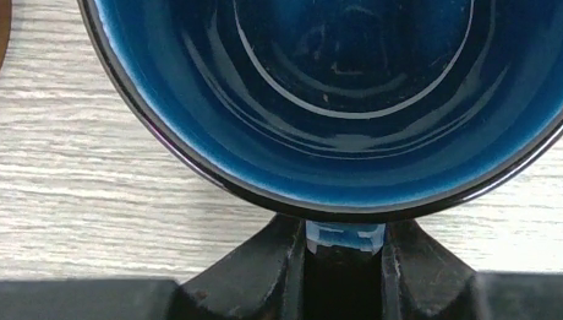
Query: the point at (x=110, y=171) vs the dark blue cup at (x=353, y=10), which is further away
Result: The point at (x=110, y=171) is further away.
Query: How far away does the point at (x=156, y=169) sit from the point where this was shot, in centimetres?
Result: It's 18.4 cm away.
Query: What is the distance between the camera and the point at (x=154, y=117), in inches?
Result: It's 3.3 in away.
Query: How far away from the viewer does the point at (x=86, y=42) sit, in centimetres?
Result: I'd say 18.1 cm.
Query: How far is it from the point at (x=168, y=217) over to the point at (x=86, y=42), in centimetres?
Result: Approximately 6.4 cm.
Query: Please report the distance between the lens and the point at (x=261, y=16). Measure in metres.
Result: About 0.142 m.
